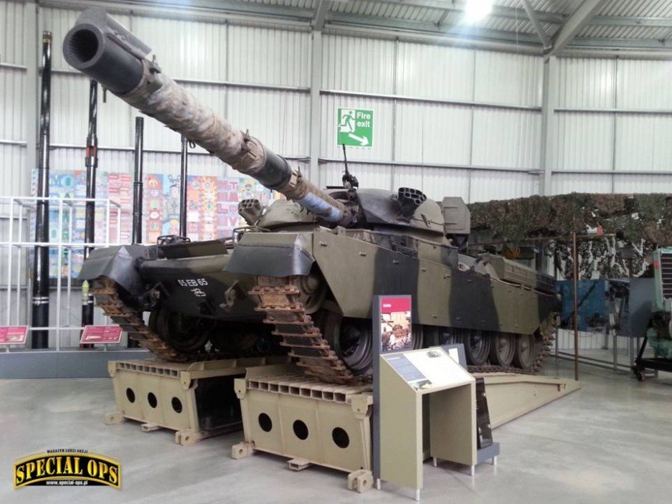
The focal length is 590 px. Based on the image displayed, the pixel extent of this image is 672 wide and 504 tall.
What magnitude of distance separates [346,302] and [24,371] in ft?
26.4

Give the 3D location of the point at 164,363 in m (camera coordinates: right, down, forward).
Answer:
(-2.32, 1.50, 8.04)

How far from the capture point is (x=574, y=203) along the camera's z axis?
14143 mm

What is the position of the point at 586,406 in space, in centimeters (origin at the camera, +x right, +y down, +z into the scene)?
(381, 236, 905)

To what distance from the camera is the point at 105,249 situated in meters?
7.63

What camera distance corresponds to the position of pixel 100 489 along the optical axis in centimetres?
531

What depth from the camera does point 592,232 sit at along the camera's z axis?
1352 centimetres

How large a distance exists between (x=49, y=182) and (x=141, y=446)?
8.80 m

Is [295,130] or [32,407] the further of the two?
[295,130]

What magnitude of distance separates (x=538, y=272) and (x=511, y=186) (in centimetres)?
607

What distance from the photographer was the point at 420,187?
16360 millimetres

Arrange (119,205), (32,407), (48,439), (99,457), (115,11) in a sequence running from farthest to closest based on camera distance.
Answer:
(115,11)
(119,205)
(32,407)
(48,439)
(99,457)

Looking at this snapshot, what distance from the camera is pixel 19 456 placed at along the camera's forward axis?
6.21 m

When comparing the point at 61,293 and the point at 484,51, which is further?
the point at 484,51

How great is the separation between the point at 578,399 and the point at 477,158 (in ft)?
28.3

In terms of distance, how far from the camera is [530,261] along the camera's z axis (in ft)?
54.6

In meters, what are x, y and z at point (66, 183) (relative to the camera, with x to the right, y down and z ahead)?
(-6.24, -1.58, 13.76)

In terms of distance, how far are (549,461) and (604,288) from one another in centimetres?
778

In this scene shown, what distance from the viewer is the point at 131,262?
24.4 ft

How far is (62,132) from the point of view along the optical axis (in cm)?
1412

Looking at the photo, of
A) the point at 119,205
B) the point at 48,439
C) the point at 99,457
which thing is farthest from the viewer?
the point at 119,205

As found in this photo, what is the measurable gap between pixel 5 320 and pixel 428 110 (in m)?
11.8

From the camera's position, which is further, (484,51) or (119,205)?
(484,51)
